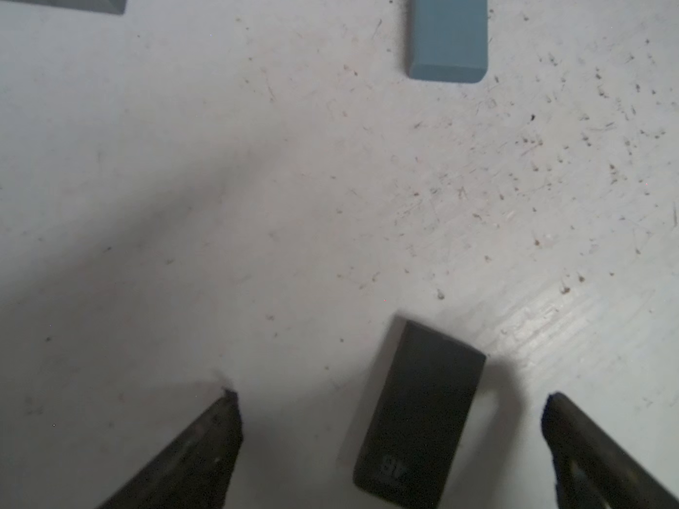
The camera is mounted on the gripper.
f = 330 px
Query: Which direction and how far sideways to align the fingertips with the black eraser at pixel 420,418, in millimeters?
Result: 9mm to the right
